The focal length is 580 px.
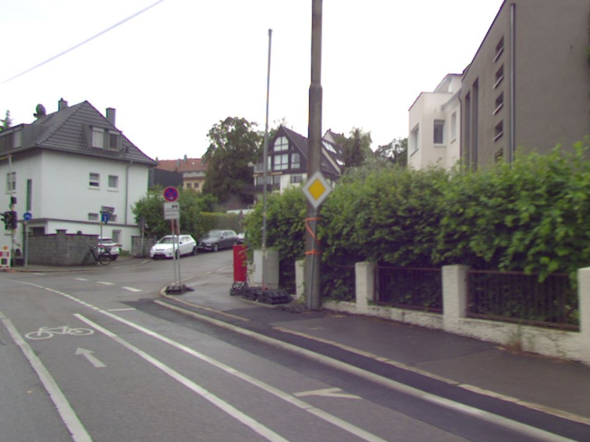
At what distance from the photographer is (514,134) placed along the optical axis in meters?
16.1

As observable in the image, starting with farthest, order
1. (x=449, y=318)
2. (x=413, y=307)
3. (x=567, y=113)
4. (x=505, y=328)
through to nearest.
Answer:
(x=567, y=113) → (x=413, y=307) → (x=449, y=318) → (x=505, y=328)

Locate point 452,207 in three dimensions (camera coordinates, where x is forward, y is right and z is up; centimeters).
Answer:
(882, 245, 21)

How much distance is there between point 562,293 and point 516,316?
0.86 m

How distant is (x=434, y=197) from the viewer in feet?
30.7

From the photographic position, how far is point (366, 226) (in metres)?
10.7

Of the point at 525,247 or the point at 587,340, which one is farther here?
the point at 525,247

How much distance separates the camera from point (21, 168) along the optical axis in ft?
142

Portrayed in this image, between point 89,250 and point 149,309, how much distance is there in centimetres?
2115

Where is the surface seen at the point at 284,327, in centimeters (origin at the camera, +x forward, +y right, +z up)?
(1000, -16, -180)

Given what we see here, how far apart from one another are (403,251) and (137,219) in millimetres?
38465

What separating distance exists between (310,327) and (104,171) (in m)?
37.4

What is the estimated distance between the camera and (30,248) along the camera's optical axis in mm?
35499

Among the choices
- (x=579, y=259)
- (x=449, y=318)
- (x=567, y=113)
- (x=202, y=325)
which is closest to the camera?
(x=579, y=259)

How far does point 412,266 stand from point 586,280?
12.0ft

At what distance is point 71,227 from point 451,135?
24.7 m

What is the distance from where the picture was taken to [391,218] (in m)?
10.2

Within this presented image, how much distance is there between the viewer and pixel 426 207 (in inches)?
376

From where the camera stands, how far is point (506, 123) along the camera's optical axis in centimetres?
1613

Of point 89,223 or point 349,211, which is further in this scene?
point 89,223

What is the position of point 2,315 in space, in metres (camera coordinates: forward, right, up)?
(12.46, -6.04, -1.91)

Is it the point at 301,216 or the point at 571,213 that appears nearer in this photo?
the point at 571,213

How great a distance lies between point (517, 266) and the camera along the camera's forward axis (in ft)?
25.9
